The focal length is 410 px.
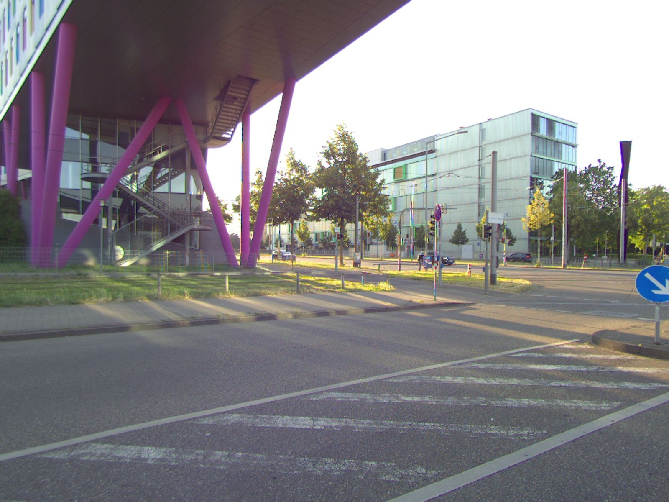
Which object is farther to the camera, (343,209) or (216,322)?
(343,209)

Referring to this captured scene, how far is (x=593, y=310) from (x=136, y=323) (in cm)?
1188

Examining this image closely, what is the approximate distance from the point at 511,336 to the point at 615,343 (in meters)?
1.60

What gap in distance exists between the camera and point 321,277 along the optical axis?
22127 millimetres

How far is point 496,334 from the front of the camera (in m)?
8.03

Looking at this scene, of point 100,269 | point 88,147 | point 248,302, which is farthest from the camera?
point 88,147

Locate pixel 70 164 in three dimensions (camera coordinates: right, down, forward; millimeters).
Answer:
(-23569, -7424, 35934)

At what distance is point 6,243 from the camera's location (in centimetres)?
2742

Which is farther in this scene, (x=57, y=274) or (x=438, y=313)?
(x=57, y=274)

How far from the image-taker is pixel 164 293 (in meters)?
12.3

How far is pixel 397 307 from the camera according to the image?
12.2m

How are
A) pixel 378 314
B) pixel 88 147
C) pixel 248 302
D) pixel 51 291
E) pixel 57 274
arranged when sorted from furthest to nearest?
pixel 88 147 → pixel 57 274 → pixel 51 291 → pixel 248 302 → pixel 378 314

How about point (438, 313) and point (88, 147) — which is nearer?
point (438, 313)

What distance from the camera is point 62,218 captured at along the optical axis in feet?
105

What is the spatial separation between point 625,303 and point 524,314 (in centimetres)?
501

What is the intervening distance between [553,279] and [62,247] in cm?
2962

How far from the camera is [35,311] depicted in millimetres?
8961

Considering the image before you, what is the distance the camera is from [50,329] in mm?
7587

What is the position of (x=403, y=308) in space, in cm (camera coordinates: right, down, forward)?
(197, 160, 1187)

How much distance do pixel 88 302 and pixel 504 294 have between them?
14.8 metres

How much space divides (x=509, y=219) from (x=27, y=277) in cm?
7563

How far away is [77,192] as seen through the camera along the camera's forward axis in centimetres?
3238

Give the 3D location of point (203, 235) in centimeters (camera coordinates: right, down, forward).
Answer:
(-1198, -137, 3717)
